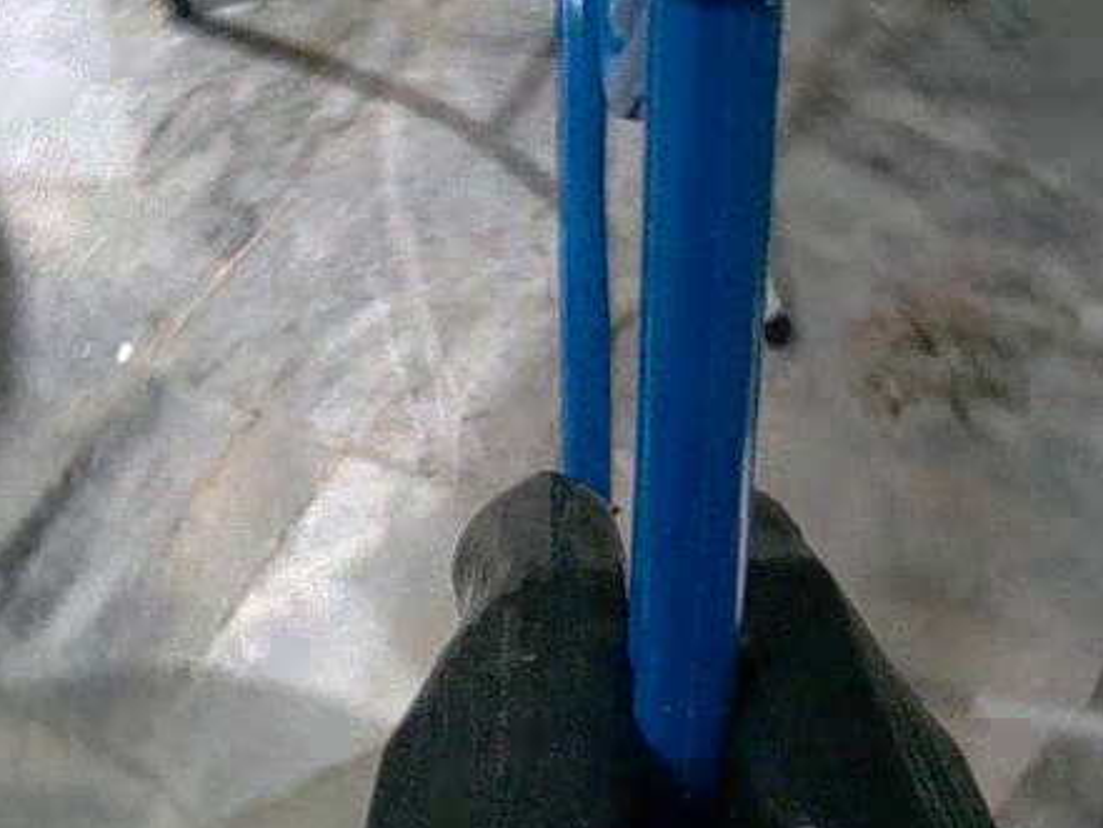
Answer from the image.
Prompt: Okay, and how long is the blue bar at (714, 51)? Measure in centimetres. Answer in a sentence.
Response: Along its longest axis, the blue bar at (714, 51) measures 4.6 cm.

Prompt: Compute the depth of the blue bar at (714, 51) in camera coordinates. Measure in centimetres. Answer in a sentence.
Response: The depth at the blue bar at (714, 51) is 5.6 cm.

